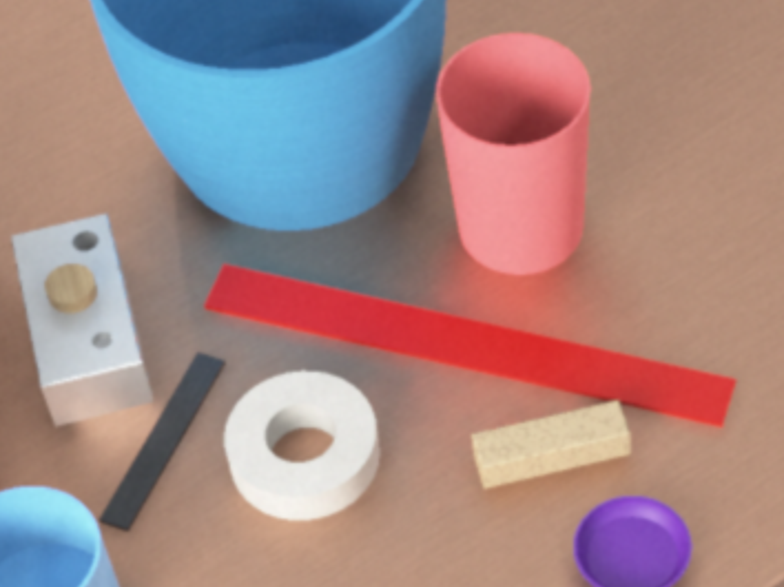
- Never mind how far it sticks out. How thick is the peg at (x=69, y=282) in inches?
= 0.9
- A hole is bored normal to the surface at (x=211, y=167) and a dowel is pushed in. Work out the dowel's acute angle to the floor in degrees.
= 10
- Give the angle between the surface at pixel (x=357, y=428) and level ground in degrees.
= 0
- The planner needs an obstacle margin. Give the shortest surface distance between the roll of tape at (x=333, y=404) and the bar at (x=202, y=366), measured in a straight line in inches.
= 0.9
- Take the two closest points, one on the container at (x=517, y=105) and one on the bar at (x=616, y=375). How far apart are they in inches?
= 1.3
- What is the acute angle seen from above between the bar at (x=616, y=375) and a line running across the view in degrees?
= 19
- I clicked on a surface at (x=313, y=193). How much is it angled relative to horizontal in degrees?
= 77
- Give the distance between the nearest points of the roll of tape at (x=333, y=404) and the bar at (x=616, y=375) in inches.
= 1.3
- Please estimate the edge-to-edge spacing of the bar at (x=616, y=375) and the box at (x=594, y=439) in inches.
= 0.4
